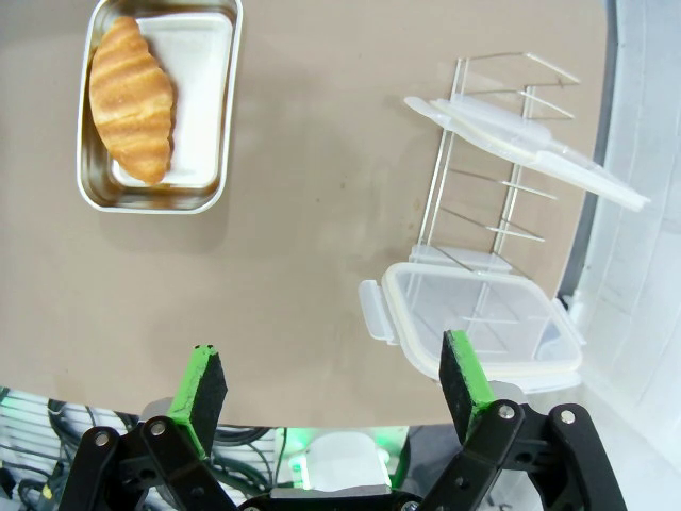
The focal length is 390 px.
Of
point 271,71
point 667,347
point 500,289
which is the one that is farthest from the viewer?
point 667,347

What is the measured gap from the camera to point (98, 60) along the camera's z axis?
0.741 ft

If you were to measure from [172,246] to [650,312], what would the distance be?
1493 millimetres

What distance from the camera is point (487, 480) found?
0.068 m

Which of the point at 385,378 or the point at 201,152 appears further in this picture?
the point at 385,378

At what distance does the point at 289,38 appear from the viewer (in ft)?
0.987

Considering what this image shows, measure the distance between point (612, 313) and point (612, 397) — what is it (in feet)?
1.107

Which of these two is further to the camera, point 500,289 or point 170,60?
point 500,289

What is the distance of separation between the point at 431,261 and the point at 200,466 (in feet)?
1.112

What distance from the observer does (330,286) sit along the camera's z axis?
1.279ft

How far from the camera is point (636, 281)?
1159mm

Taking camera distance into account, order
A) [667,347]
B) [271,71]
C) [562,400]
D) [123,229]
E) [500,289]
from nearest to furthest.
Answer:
[271,71]
[123,229]
[500,289]
[667,347]
[562,400]

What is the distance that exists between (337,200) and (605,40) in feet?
1.310

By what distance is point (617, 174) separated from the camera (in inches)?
49.66

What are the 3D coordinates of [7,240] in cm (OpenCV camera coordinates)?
(-35.7, -2.4, 30.4)

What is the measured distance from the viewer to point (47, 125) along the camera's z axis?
10.96 inches

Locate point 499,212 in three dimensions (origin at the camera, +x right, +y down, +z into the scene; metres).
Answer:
(0.172, -0.055, 0.396)

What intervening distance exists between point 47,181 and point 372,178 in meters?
0.324

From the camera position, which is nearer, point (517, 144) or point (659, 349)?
point (517, 144)

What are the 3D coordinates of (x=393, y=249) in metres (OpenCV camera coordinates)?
(0.052, -0.013, 0.388)

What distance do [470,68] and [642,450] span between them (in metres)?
1.473

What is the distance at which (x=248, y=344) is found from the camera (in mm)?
396

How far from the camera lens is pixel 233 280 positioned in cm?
36.9
